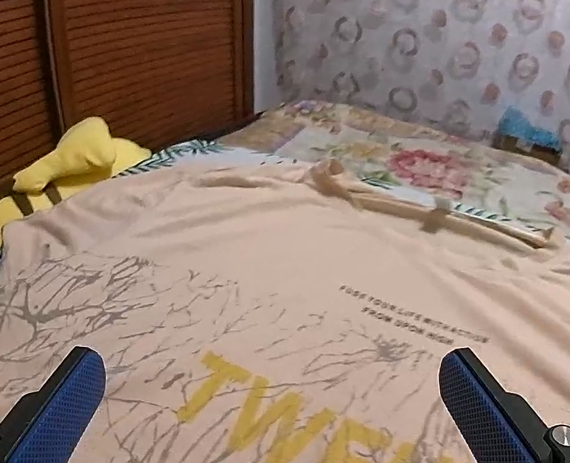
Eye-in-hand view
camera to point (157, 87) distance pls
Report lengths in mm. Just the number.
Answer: 1017
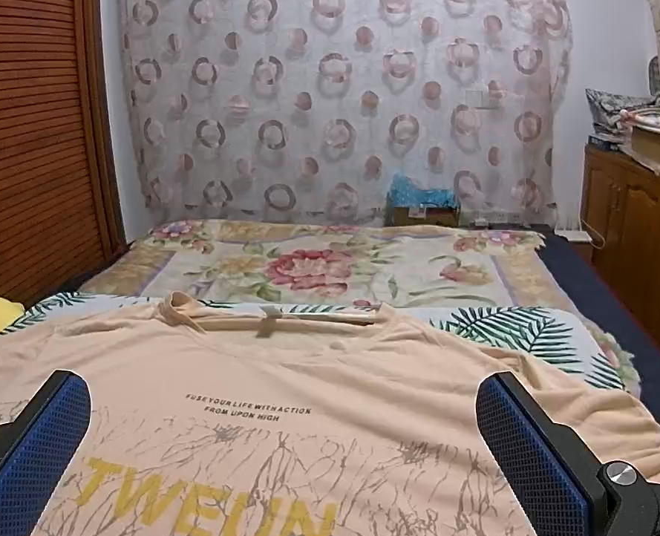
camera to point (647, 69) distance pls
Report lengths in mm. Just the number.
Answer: 1808
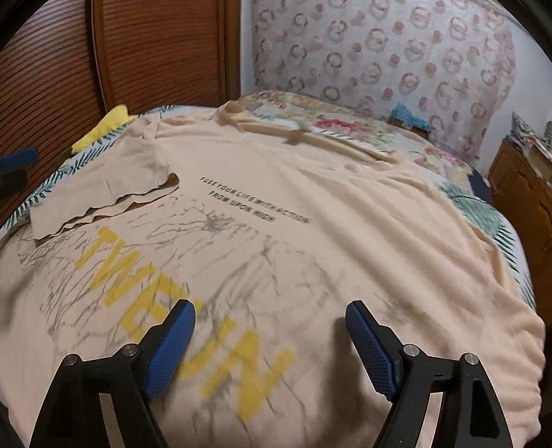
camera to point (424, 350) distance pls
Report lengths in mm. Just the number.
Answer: 107
